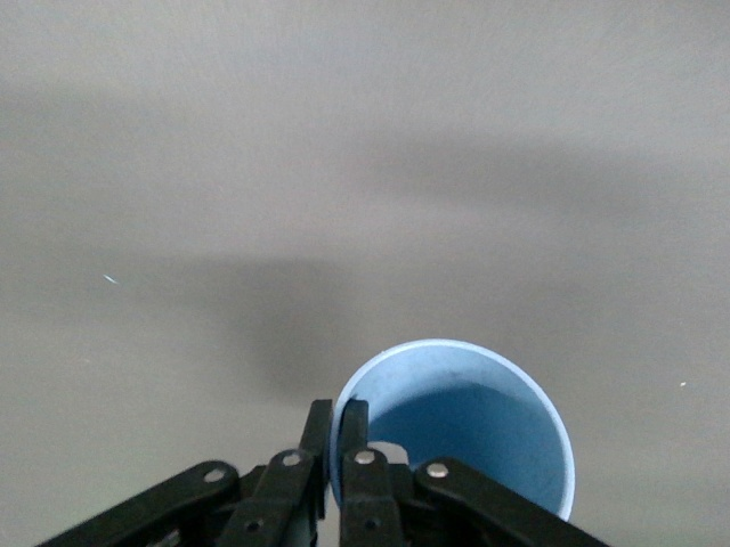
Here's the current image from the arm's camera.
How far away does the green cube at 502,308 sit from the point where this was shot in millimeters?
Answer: not visible
Between the cup at 456,422 and the surface at 146,302, what's the distance in millimeters?
Answer: 232 millimeters
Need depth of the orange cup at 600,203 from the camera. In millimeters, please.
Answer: no orange cup in this image
